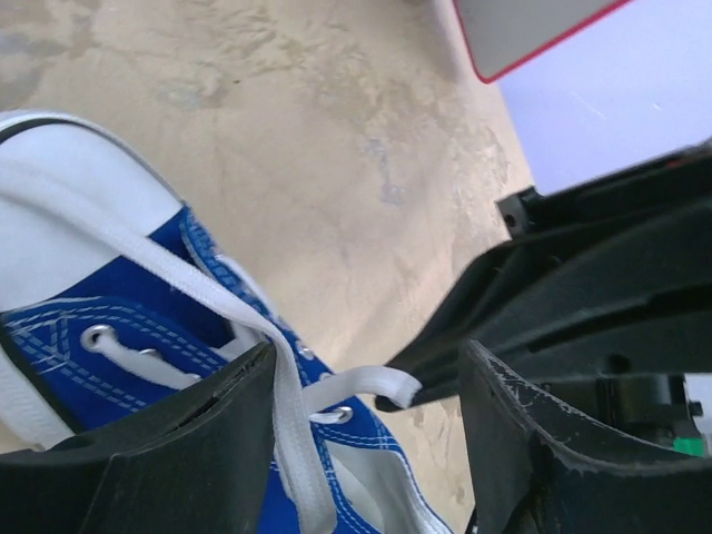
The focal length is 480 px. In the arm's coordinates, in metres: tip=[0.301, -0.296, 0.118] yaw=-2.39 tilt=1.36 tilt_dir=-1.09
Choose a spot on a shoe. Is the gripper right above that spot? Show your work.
Shoe: at (95, 305)
Where the gripper would land: (183, 387)
Offset right in the image: about -0.058 m
Offset up in the image: about 0.013 m
Image right, in the arm's axes = (cos(yaw), sin(yaw)) = (cos(-2.39), sin(-2.39)) = (-0.731, -0.683)
Image up, in the arm's axes = (-sin(yaw), cos(yaw)) = (0.683, -0.731)
Move = offset right * image right + offset up * image up = -0.058 * (-0.731, -0.683) + 0.013 * (0.683, -0.731) = (0.051, 0.030) m
Goal = tip + move = (0.301, -0.296) + (0.051, 0.030) = (0.352, -0.266) m
Distance to move = sqrt(0.051^2 + 0.030^2) = 0.059 m
Lined up (within 0.02 m)? 0.059 >= 0.02, so no
